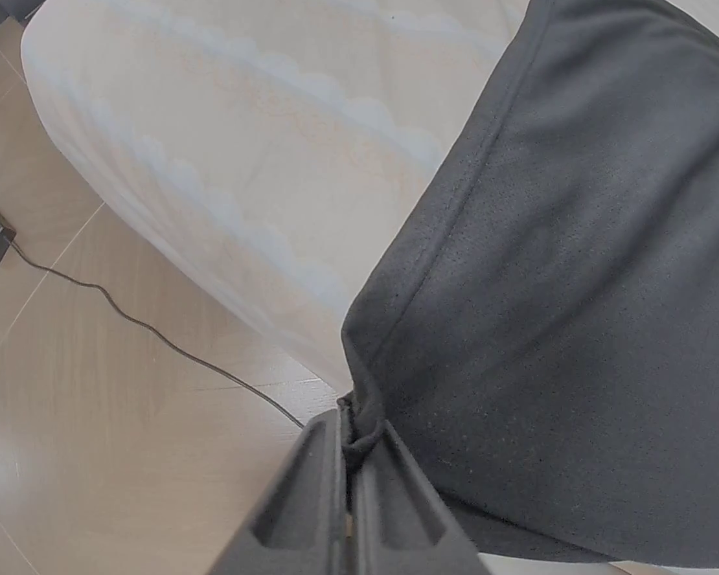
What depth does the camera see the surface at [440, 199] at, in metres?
0.14 m
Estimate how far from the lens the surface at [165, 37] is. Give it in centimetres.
15 cm
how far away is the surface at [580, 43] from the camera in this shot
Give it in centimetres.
16 cm
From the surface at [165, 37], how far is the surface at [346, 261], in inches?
7 in
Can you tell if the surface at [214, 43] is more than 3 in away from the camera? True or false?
True
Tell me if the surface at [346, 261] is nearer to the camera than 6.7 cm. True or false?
False
